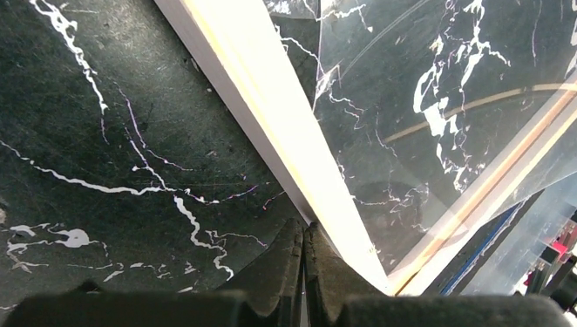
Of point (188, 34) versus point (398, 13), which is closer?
point (188, 34)

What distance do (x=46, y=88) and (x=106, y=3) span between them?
0.022 metres

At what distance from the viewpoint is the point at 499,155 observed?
0.274 m

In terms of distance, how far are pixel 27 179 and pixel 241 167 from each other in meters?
0.059

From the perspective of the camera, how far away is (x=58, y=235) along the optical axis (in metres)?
0.100

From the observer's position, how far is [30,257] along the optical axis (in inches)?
3.85

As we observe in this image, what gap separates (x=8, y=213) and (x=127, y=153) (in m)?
0.029

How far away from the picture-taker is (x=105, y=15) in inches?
3.30

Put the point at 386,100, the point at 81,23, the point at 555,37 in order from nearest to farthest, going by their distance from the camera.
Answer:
the point at 81,23, the point at 386,100, the point at 555,37

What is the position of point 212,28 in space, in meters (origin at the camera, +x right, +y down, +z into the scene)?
(-0.018, -0.032, 0.092)

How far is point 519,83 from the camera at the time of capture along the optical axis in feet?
0.779

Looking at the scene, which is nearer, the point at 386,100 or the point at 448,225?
the point at 386,100

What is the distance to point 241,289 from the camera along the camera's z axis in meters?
0.079

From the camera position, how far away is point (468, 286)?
0.432 metres

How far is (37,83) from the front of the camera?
8.2 cm

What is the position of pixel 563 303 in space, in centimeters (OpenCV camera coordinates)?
(71.4, 36.4, 91.4)

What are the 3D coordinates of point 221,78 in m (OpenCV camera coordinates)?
(-0.017, -0.022, 0.102)

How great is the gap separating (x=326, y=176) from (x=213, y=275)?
5.8 centimetres

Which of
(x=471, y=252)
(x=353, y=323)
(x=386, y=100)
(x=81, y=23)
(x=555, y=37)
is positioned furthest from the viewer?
(x=471, y=252)

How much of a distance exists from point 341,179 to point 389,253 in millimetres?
107

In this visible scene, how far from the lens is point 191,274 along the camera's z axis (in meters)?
0.136

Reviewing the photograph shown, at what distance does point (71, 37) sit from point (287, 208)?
0.095 m

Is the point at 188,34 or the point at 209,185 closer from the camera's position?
the point at 188,34
